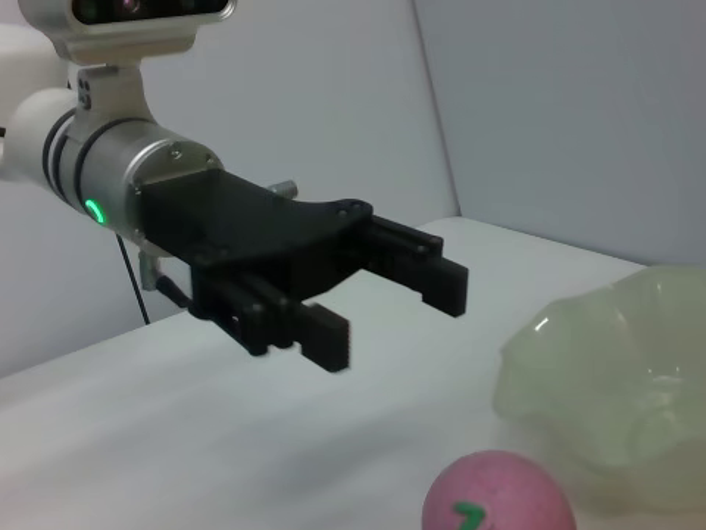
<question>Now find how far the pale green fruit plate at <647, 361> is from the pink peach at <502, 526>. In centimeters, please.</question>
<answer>20.2cm</answer>
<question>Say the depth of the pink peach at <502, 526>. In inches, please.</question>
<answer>14.9in</answer>
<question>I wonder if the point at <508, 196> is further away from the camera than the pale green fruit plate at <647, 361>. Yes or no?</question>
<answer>yes</answer>
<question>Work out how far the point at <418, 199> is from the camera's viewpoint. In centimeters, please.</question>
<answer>97.1cm</answer>
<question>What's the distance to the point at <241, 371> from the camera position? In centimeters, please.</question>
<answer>71.2cm</answer>
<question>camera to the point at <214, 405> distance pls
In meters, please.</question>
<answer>0.662m</answer>
